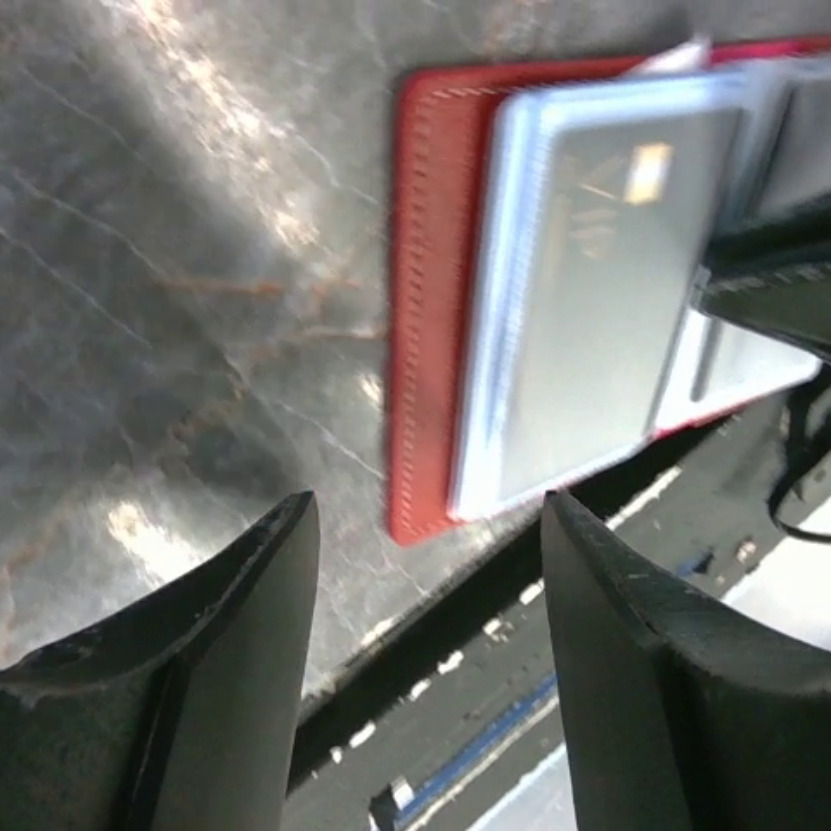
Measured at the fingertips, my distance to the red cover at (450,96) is 76 millimeters.
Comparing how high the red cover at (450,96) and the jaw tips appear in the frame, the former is higher.
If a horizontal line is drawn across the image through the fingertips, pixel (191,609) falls below it.
